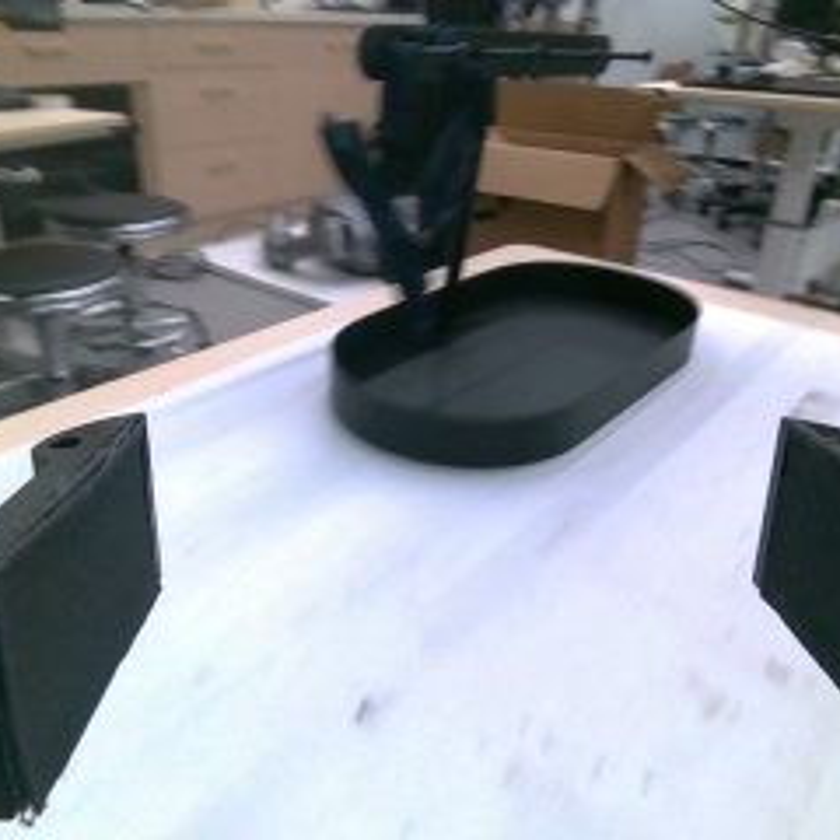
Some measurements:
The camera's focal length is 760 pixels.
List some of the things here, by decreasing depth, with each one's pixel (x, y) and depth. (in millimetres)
1. wooden drawer cabinet: [320, 75]; 3277 mm
2. wooden drawer cabinet: [211, 180]; 3049 mm
3. wooden drawer cabinet: [187, 106]; 2844 mm
4. wooden drawer cabinet: [166, 43]; 2694 mm
5. white desk: [313, 281]; 2620 mm
6. cardboard box: [565, 166]; 2001 mm
7. black round stool: [120, 222]; 1652 mm
8. black oval tray: [530, 362]; 502 mm

